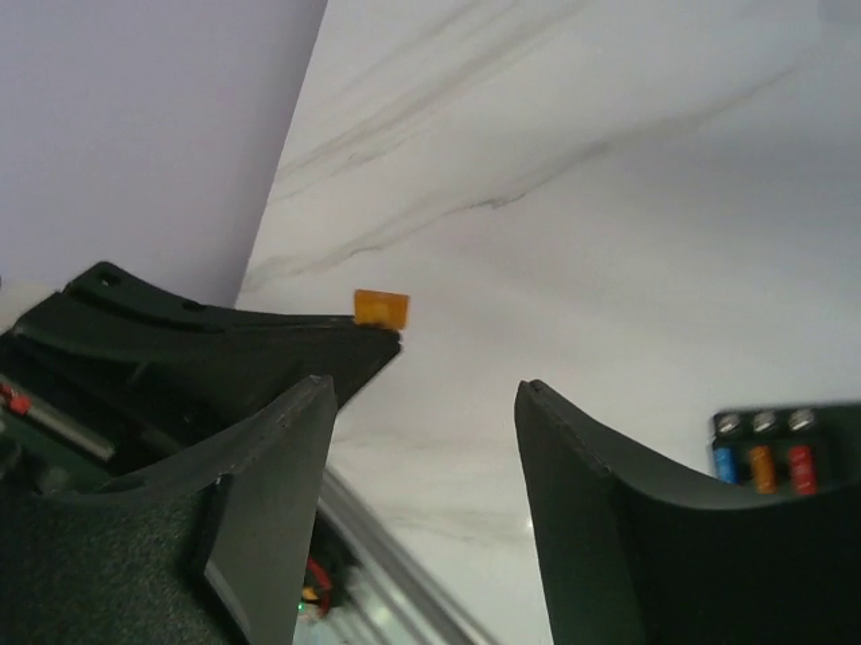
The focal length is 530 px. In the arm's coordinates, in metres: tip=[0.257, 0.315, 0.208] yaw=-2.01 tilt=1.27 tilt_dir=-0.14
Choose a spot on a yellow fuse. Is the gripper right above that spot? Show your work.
Yellow fuse: pixel (378, 308)
Spot straight below the gripper: (673, 427)
Gap right in the picture ≈ -0.027 m
Gap up in the picture ≈ 0.032 m
Picture right, in the arm's axes = (cos(yaw), sin(yaw)) = (cos(-2.01), sin(-2.01)) = (-0.425, -0.905)
Picture up, in the arm's axes = (-sin(yaw), cos(yaw)) = (0.905, -0.425)
Move = gap right × picture right + gap up × picture up = -0.027 × (-0.425, -0.905) + 0.032 × (0.905, -0.425) = (0.040, 0.011) m
Target = tip + move = (0.257, 0.315) + (0.040, 0.011) = (0.297, 0.326) m
Distance to move = √(0.040² + 0.011²) = 0.041 m
Lined up (within 0.02 m)? 0.041 ≥ 0.02, so no
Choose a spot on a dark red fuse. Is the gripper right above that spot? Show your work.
Dark red fuse: pixel (802, 470)
Spot straight below the gripper: (673, 427)
Gap right in the picture ≈ 0.059 m
Gap up in the picture ≈ -0.023 m
Picture right, in the arm's axes = (cos(yaw), sin(yaw)) = (cos(-2.01), sin(-2.01)) = (-0.425, -0.905)
Picture up, in the arm's axes = (-sin(yaw), cos(yaw)) = (0.905, -0.425)
Move = gap right × picture right + gap up × picture up = 0.059 × (-0.425, -0.905) + (-0.023) × (0.905, -0.425) = (-0.046, -0.044) m
Target = tip + move = (0.257, 0.315) + (-0.046, -0.044) = (0.211, 0.271) m
Distance to move = √((-0.046)² + (-0.044)²) = 0.064 m
Lined up (within 0.02 m)? 0.064 ≥ 0.02, so no
